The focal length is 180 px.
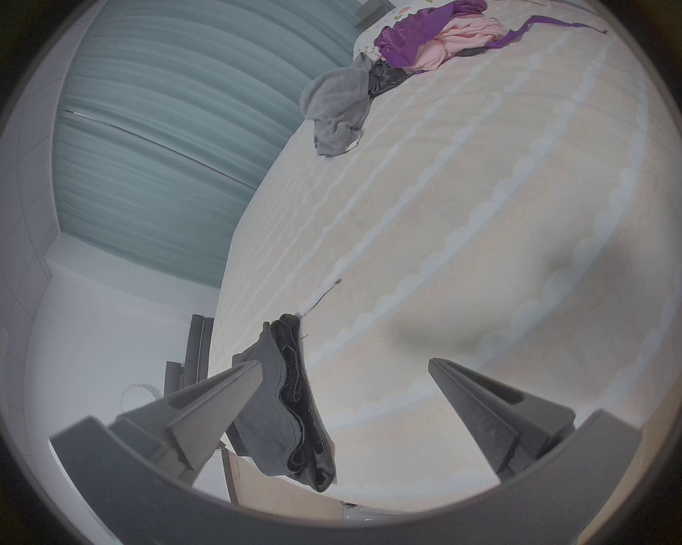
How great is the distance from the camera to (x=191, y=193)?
1297 millimetres

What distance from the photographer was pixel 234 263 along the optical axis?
2.832ft

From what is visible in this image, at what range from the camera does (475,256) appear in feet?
0.382

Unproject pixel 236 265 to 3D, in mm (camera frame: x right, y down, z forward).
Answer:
(-485, -35, 788)

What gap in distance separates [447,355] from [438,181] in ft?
0.507

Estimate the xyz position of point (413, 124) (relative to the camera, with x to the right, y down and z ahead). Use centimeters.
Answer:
(10.0, -20.5, 20.0)

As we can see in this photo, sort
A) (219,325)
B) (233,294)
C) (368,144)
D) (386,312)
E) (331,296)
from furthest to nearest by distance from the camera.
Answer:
1. (219,325)
2. (233,294)
3. (368,144)
4. (331,296)
5. (386,312)

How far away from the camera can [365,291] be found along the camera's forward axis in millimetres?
186

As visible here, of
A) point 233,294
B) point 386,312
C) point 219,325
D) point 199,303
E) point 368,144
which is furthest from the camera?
point 199,303

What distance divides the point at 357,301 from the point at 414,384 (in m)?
0.096

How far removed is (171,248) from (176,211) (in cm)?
54.0

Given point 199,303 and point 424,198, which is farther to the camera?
point 199,303

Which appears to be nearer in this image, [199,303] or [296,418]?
[296,418]

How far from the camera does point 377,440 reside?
0.121 metres

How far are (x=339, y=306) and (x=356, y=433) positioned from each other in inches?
5.20

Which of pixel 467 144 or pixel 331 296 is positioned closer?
pixel 467 144

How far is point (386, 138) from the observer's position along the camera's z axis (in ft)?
0.773

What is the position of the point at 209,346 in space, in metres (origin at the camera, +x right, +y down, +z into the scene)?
(-1.595, 0.884, 1.853)

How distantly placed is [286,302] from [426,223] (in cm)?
24.3

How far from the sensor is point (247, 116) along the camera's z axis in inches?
39.67

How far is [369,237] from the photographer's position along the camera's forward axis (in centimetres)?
20.4

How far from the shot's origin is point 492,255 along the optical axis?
107 millimetres

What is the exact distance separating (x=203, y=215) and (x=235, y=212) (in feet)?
1.088
